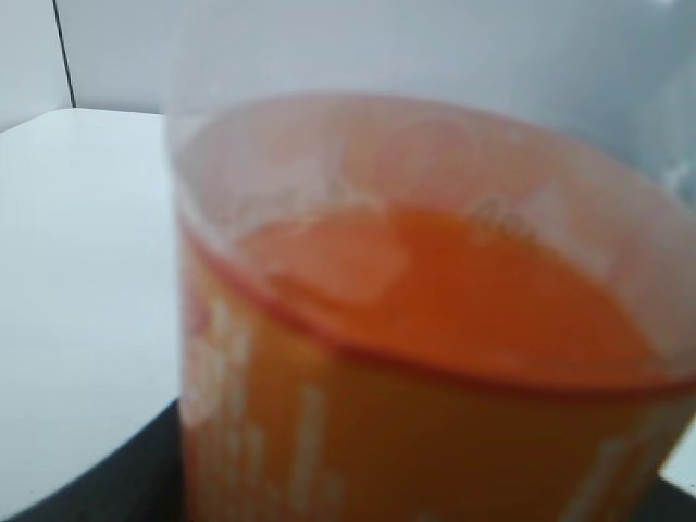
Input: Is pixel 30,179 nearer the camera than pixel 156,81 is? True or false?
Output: True
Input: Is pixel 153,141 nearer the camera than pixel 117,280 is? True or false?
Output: False
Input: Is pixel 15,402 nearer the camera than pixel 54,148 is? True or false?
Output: True
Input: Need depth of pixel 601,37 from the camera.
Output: About 0.575 m.
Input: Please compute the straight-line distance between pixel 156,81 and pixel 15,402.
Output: That's roughly 0.483 m.
